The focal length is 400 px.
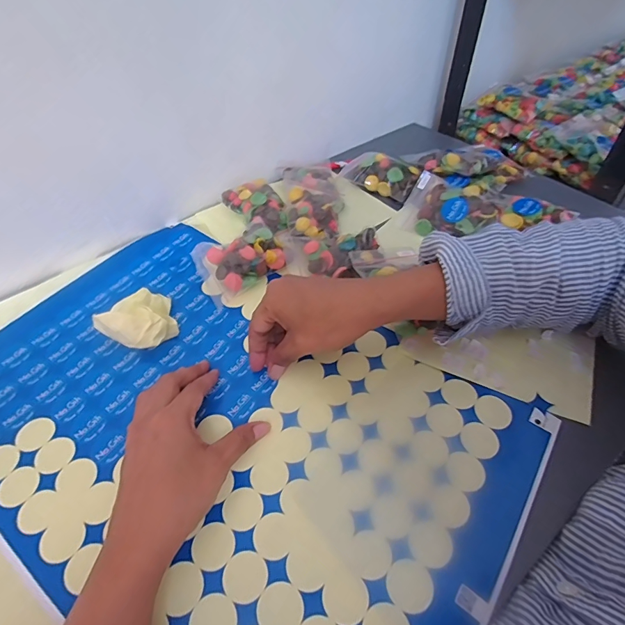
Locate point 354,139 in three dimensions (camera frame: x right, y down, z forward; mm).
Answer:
(71, -291, 670)

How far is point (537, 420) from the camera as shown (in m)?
0.332

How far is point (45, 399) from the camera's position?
0.358 metres

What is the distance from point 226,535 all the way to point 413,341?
0.749ft

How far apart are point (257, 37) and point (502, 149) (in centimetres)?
42.2

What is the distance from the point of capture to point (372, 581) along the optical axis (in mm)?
263

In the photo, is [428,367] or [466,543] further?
[428,367]

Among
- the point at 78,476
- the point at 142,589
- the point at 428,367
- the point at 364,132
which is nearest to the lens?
the point at 142,589

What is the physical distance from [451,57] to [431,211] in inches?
12.22

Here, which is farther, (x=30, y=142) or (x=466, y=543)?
(x=30, y=142)

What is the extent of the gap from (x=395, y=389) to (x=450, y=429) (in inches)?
2.19

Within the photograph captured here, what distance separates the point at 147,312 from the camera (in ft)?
1.194

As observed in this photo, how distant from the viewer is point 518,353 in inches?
14.63

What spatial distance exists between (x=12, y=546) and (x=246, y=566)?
16.7 centimetres

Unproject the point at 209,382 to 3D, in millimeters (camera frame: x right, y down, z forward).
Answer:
(-88, 60, 341)

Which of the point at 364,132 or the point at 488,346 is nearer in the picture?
the point at 488,346

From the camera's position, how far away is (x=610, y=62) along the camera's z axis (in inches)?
31.48

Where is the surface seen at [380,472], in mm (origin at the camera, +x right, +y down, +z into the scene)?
(52, 124, 308)

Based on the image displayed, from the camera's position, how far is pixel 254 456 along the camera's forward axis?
0.321 metres

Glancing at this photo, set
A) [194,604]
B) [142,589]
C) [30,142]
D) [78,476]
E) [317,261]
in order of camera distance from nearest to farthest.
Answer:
[142,589] < [194,604] < [78,476] < [317,261] < [30,142]

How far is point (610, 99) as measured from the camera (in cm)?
68.0

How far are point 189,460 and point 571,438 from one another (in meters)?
0.298

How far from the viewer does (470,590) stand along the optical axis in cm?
25.8
